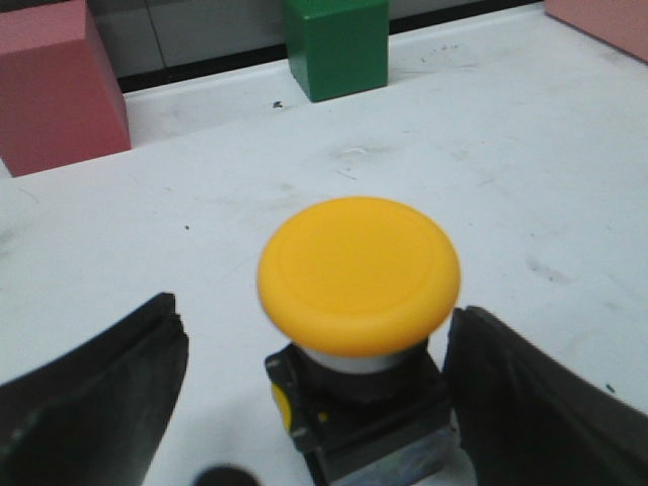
The distance from the camera to the spot at (x=14, y=37) is 23.0 cm.
Of the button at pixel (x=356, y=267) and the spot at (x=349, y=176), the lower depth value goes to the button at pixel (x=356, y=267).
Seen from the camera, the spot at (x=204, y=156) lies at a depth of 25.7 cm.
The camera's distance to the spot at (x=1, y=320) comes out to 18.4 cm.
